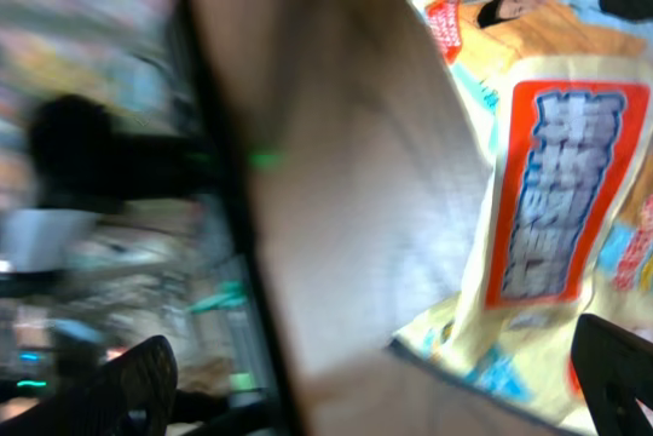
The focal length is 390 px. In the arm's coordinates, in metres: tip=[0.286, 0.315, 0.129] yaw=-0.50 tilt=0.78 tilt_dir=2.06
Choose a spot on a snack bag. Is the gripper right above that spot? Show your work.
Snack bag: pixel (608, 113)
Going straight down, the gripper lands at: (475, 306)
Offset right in the image ~ 0.040 m
Offset up in the image ~ 0.067 m
Image right, in the arm's axes = (cos(yaw), sin(yaw)) = (cos(-0.50), sin(-0.50)) = (0.878, -0.479)
Image up, in the arm's axes = (-sin(yaw), cos(yaw)) = (0.479, 0.878)
Move = offset right * image right + offset up * image up = 0.040 * (0.878, -0.479) + 0.067 * (0.479, 0.878) = (0.067, 0.040) m
New position = tip + move = (0.286, 0.315) + (0.067, 0.040) = (0.353, 0.355) m
Distance to move = sqrt(0.067**2 + 0.040**2) = 0.078 m
Lined up (within 0.02 m)? 0.078 >= 0.02, so no
